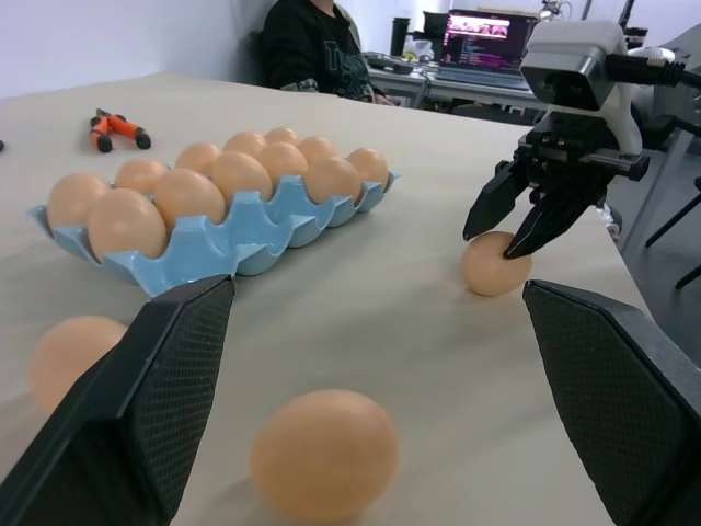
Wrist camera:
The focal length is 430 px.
Need depth of the surface at (572, 336) from the camera. Tell me briefly.
Answer:
83 mm, roughly.
Tell me the distance from the viewpoint to the surface at (121, 144). Answer in a sentence.
Answer:
The depth is 478 mm.
What is the depth value of the seated person? Answer in a sentence. If something is missing from the image, reply 'none'.
Answer:
I'd estimate 1123 mm.
